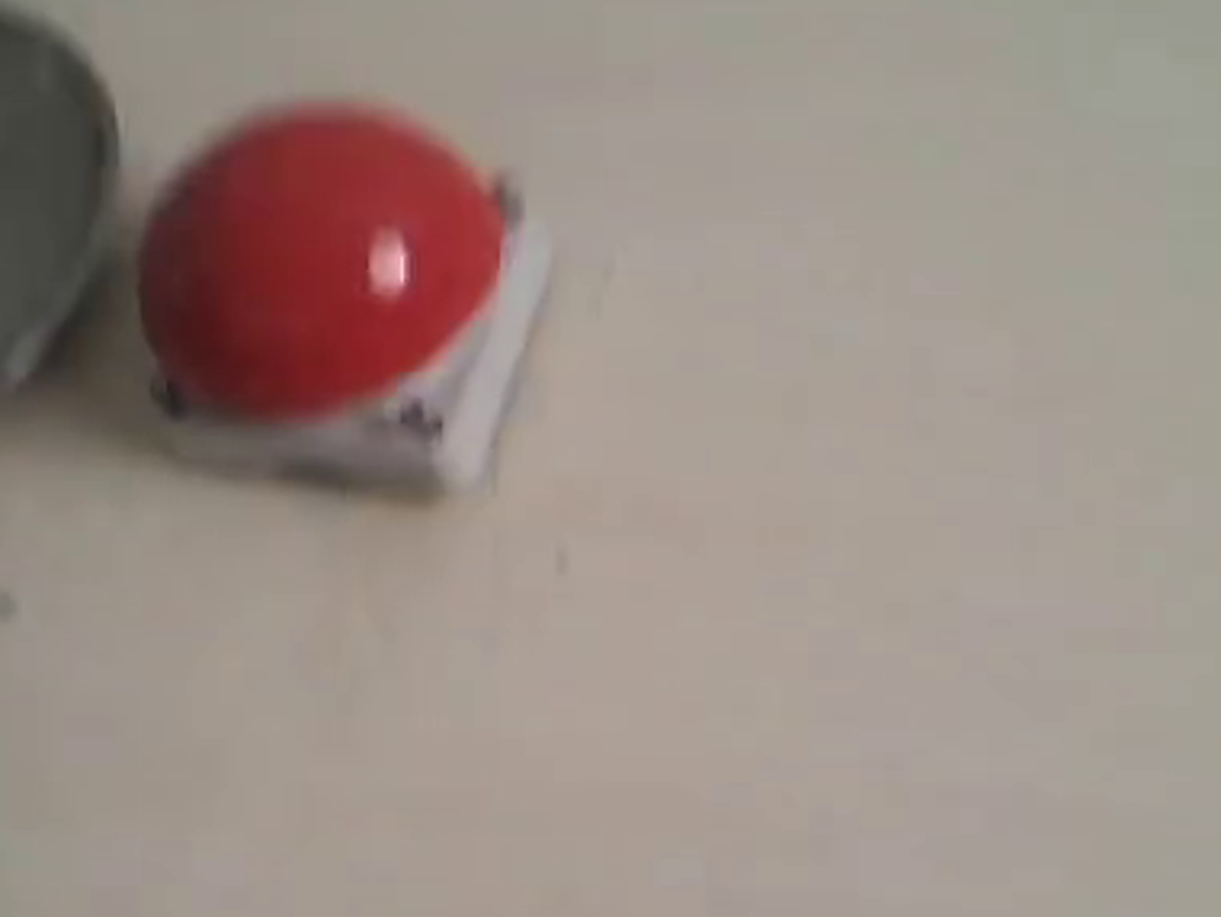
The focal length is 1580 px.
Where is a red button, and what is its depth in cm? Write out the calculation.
Pixel: (325, 245)
Edges: (184, 388), (434, 139)
Size in the image = √((434 − 184)² + (388 − 139)²) = 353 px
Real size ≈ 8.2 cm
Depth = focal length × real size / size in the image = 1580 × 8.2 / 353 = 36.7 cm
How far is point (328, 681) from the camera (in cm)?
37.5
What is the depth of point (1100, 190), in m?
0.38
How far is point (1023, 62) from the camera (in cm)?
40.7
